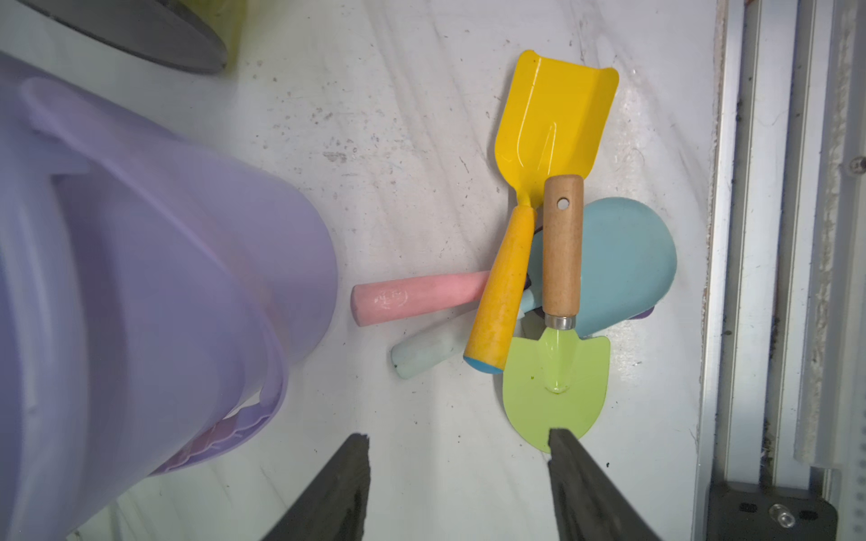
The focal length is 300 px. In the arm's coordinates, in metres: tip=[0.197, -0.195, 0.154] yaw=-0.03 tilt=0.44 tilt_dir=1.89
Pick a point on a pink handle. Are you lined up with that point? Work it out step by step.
Pink handle: pixel (417, 297)
Going straight down, the gripper lands at: (470, 360)
Offset right in the image ≈ -0.034 m
Offset up in the image ≈ 0.031 m
Image right, in the arm's axes = (cos(yaw), sin(yaw)) = (cos(-0.03), sin(-0.03)) = (1.000, -0.030)
Image up, in the arm's axes = (-sin(yaw), cos(yaw)) = (0.030, 1.000)
Move = offset right × image right + offset up × image up = -0.034 × (1.000, -0.030) + 0.031 × (0.030, 1.000) = (-0.033, 0.032) m
Target = tip + move = (0.197, -0.195) + (-0.033, 0.032) = (0.164, -0.163) m
Distance to move = √((-0.033)² + 0.032²) = 0.046 m
Lined up (within 0.02 m)? 0.046 ≥ 0.02, so no
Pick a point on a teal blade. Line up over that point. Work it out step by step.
Teal blade: pixel (624, 262)
Going straight down, the gripper lands at: (470, 360)
Offset right in the image ≈ 0.093 m
Offset up in the image ≈ 0.051 m
Image right, in the arm's axes = (cos(yaw), sin(yaw)) = (cos(-0.03), sin(-0.03)) = (1.000, -0.030)
Image up, in the arm's axes = (-sin(yaw), cos(yaw)) = (0.030, 1.000)
Move = offset right × image right + offset up × image up = 0.093 × (1.000, -0.030) + 0.051 × (0.030, 1.000) = (0.095, 0.048) m
Target = tip + move = (0.197, -0.195) + (0.095, 0.048) = (0.292, -0.147) m
Distance to move = √(0.095² + 0.048²) = 0.106 m
Lined up before the move (within 0.02 m)? 0.106 ≥ 0.02, so no
